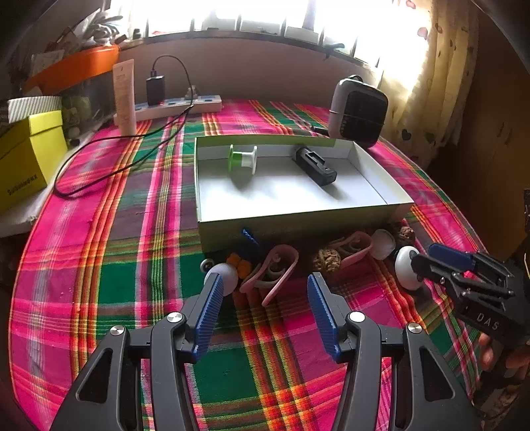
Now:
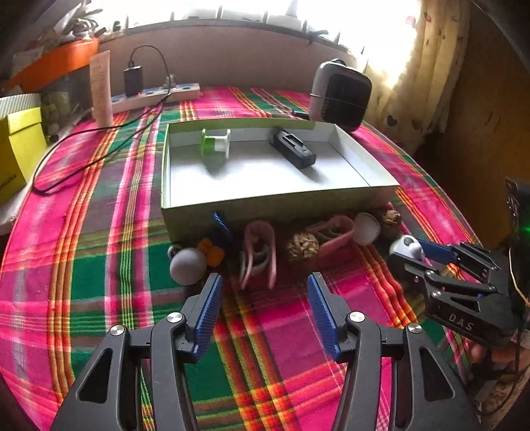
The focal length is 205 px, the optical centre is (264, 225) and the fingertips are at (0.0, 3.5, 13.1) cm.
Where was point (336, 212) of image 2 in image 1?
[356, 229]
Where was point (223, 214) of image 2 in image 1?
[251, 230]
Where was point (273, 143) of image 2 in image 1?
[296, 159]
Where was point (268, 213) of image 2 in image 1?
[294, 229]
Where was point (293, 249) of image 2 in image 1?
[318, 263]
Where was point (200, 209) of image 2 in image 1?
[232, 224]
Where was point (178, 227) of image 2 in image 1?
[212, 240]
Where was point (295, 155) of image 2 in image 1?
[317, 173]
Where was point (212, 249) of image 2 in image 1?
[241, 262]
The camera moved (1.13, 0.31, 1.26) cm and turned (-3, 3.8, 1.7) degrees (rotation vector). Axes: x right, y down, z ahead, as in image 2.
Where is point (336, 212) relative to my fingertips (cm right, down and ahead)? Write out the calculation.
Same point in image 1: (356, 229)
Lens distortion: small
Corrected for the turn = (356, 229) rotated by (3, -3.8, -1.7) degrees = (340, 216)
Parallax in x = 340 − 336 = 4 px, too small to triangulate
Estimated depth ≈ 18.4 cm
Right of the camera ≈ 6.7 cm
Down from the camera ≈ -1.2 cm
Offset = (right, down, depth) − fingertips = (6.7, -1.2, 18.4) − (0.0, 3.5, 13.1) = (6.7, -4.7, 5.3) cm
Would the fingertips close on that exact spot? no
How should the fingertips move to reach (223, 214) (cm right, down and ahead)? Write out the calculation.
Same point in image 1: (251, 230)
Lens distortion: too large to triangulate
Estimated depth ≈ 14.1 cm
Right of the camera = (x − centre x) × depth ÷ focal length = (223 − 264) × 14.1 ÷ 205 = -2.8 cm
Down from the camera = (y − centre y) × depth ÷ focal length = (214 − 225) × 14.1 ÷ 205 = -0.8 cm
Offset = (right, down, depth) − fingertips = (-2.8, -0.8, 14.1) − (0.0, 3.5, 13.1) = (-2.8, -4.3, 1.0) cm
Would the fingertips close on that exact spot? no
